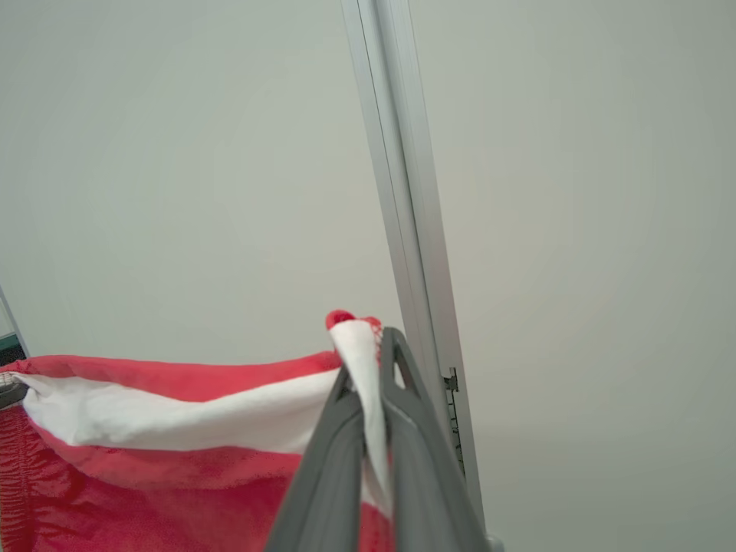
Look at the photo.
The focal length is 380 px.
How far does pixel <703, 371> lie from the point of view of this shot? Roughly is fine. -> 35 cm
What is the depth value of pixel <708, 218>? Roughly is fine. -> 34 cm
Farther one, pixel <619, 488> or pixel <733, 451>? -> pixel <619, 488>
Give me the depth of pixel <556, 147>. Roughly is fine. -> 35 cm
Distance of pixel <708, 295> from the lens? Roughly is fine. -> 35 cm
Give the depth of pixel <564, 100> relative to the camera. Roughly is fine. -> 34 cm
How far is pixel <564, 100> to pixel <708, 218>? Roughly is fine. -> 17 cm
